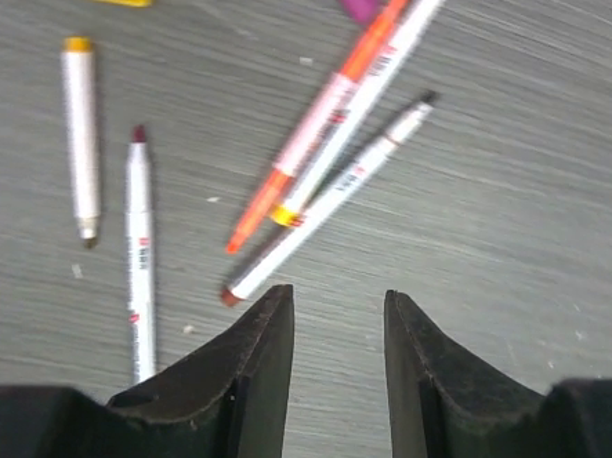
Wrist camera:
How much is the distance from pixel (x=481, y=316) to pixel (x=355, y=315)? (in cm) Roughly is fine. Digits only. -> 7
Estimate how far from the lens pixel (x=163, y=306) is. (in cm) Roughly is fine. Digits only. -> 26
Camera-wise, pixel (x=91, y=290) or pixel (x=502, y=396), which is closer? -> pixel (x=502, y=396)
